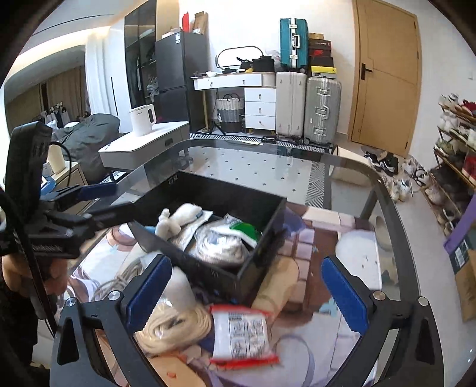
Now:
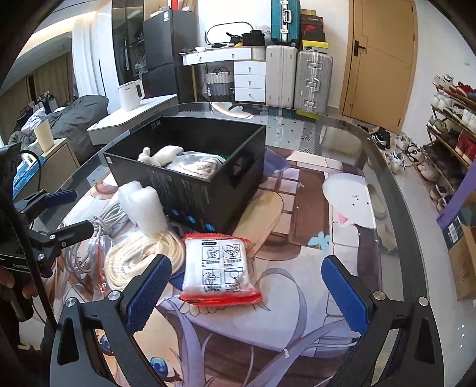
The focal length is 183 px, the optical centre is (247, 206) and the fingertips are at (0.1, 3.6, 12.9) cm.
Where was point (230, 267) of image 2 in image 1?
[253, 339]
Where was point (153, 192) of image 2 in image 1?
[184, 277]
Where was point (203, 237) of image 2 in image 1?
[228, 309]
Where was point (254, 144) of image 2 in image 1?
[276, 221]
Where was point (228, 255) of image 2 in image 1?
[252, 329]
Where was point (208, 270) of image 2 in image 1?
[235, 341]
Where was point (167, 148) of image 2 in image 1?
[185, 207]
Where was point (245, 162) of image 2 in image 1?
[267, 241]
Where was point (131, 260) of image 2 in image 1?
[161, 326]
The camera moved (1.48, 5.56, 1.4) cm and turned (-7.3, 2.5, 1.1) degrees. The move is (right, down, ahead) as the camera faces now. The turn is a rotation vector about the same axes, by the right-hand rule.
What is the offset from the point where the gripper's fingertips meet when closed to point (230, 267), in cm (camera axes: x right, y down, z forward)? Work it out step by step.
Match in image 1: (253, 339)
Lens distortion: too large to triangulate
Depth by eye ≈ 13.2 cm
Right of the camera ≈ -1.3 cm
Down from the camera ≈ 4.6 cm
From the fingertips = (right, down, depth) − fingertips = (-1.3, 4.6, 13.2) − (0.1, 3.6, 12.9) = (-1.4, 1.0, 0.3) cm
Between the fingers? yes
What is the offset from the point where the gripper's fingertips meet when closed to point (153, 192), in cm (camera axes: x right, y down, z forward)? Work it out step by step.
Match in image 1: (184, 277)
Lens distortion: too large to triangulate
Depth by eye ≈ 13.7 cm
Right of the camera ≈ -7.7 cm
Down from the camera ≈ -1.2 cm
From the fingertips = (right, down, depth) − fingertips = (-7.7, -1.2, 13.7) − (0.1, 3.6, 12.9) = (-7.8, -4.8, 0.8) cm
Between the fingers? no
